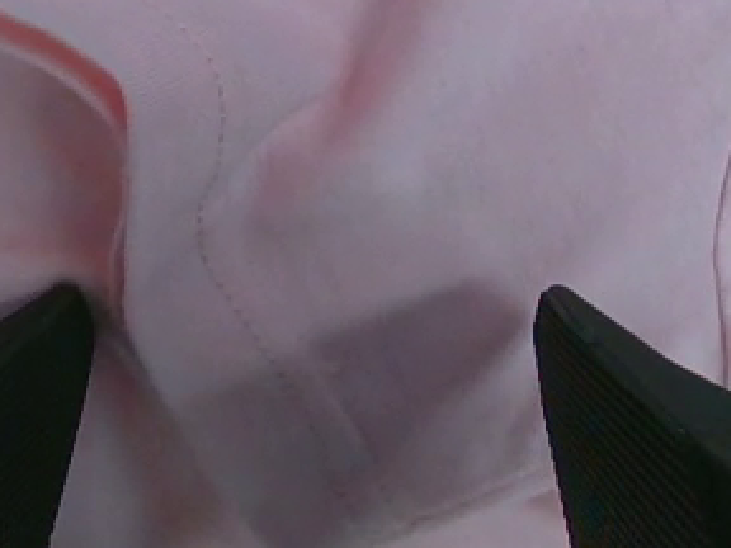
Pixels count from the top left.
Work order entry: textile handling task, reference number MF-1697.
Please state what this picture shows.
The picture shows a close view of pale pink fabric with stitched seams, with two dark, ridged gripper fingers at the lower left and lower right.
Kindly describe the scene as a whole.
Light pink cloth, softly creased and folded, fills nearly the entire view, with a line of stitching running down its left portion. Two dark gripper fingers enter from the lower corners. Shadows fall across the lower part of the cloth, and a deeper pink appears in some of the folds.
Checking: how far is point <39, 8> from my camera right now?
About 13.6 centimeters from the camera.
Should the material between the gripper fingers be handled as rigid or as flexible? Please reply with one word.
Flexible
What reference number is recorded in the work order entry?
MF-1697
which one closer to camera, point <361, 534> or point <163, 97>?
Point <163, 97>, by the look of it.
